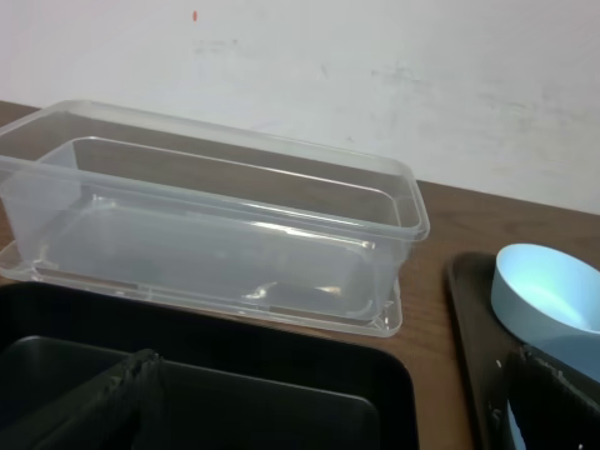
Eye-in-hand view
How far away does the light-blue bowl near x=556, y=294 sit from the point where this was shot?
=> 0.388 metres
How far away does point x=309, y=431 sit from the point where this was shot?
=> 0.254 metres
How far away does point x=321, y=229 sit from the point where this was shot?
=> 0.286 metres
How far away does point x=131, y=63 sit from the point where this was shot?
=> 0.576 metres
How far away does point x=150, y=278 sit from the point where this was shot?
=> 0.332 metres
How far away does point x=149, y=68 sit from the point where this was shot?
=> 0.577 metres
